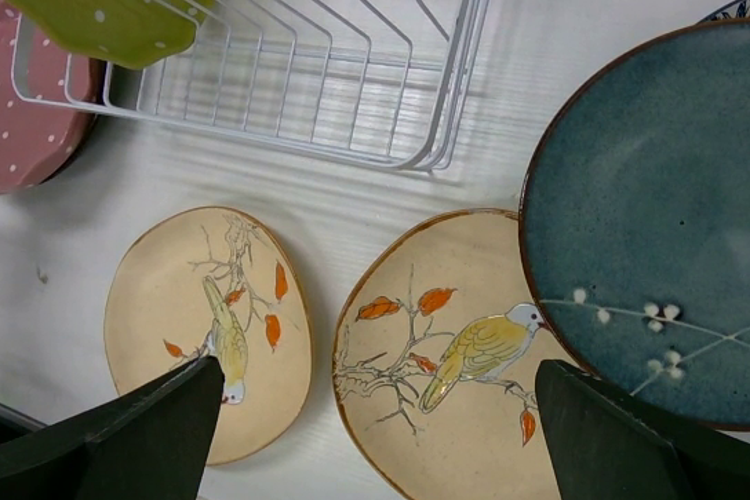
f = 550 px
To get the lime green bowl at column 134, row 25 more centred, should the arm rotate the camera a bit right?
No
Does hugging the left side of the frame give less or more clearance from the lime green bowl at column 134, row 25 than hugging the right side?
Less
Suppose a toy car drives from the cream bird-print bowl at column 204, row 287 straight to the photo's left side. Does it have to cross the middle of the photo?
No
